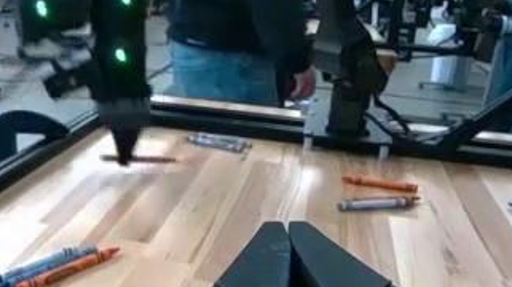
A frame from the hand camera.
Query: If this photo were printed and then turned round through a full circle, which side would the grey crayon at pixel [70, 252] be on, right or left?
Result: left
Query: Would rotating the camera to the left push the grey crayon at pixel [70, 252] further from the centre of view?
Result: no
